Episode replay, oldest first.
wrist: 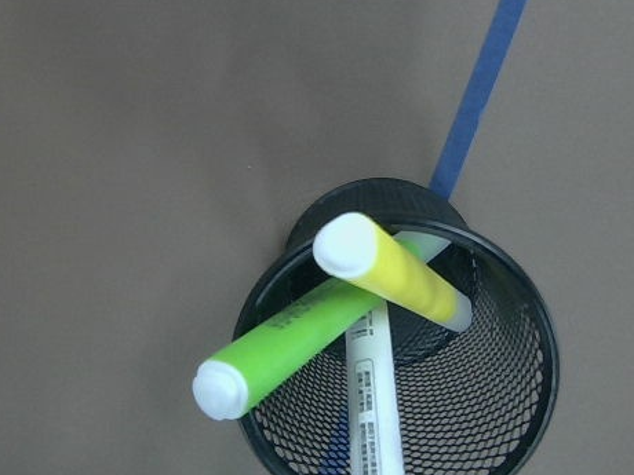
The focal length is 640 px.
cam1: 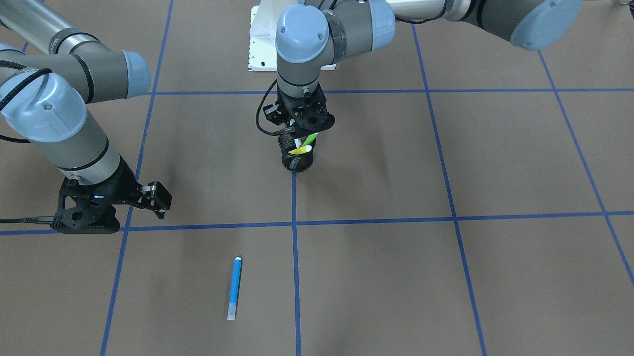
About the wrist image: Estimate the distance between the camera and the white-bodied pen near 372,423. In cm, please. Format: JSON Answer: {"estimate_cm": 17}
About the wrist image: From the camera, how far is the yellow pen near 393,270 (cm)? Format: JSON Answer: {"estimate_cm": 15}
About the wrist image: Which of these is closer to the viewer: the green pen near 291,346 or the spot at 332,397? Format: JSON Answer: {"estimate": "green pen near 291,346"}
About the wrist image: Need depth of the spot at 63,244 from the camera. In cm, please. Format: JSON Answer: {"estimate_cm": 27}
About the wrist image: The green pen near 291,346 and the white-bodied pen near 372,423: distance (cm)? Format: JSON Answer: {"estimate_cm": 4}
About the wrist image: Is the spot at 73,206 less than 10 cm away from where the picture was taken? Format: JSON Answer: {"estimate": false}
